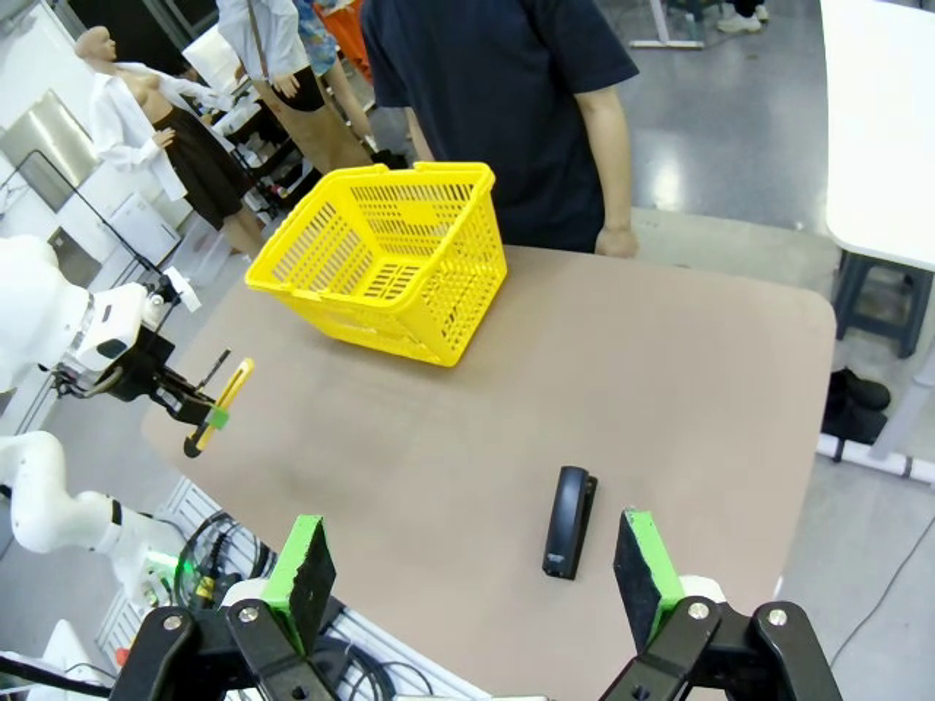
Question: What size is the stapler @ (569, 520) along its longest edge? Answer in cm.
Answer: I make the stapler @ (569, 520) about 11.8 cm.

